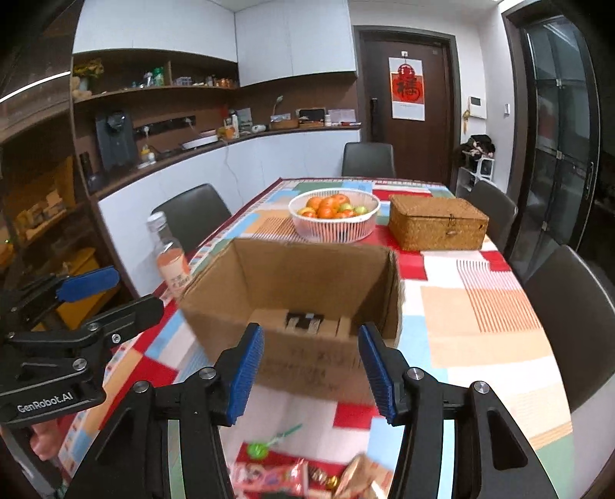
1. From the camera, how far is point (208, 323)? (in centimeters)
Maybe 22.3 centimeters.
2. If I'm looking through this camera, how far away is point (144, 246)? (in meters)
Estimated at 0.918 meters.
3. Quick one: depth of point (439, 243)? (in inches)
Maybe 20.5 inches.
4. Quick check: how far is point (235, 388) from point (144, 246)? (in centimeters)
I get 114.1 centimeters.
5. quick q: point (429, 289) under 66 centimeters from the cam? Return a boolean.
True
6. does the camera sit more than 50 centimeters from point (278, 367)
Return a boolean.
False
